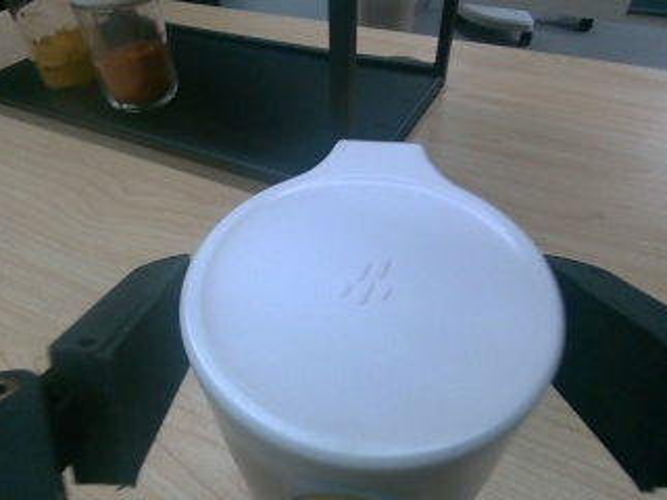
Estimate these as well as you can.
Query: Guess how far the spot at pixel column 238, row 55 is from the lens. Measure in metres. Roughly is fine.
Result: 0.49
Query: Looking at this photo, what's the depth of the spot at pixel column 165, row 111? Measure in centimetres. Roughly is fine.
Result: 40
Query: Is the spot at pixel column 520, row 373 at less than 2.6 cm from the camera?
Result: no
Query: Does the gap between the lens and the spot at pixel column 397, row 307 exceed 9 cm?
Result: no
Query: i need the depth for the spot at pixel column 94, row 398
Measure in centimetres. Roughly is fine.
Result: 7
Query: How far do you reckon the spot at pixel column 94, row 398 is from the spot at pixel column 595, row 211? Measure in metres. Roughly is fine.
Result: 0.33
